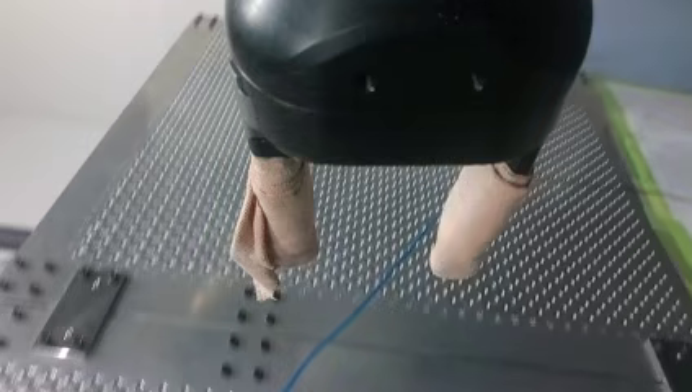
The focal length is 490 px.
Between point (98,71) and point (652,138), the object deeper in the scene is point (98,71).
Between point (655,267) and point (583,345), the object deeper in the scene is point (655,267).
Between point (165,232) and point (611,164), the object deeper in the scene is point (611,164).
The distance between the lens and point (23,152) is 158.4 cm.
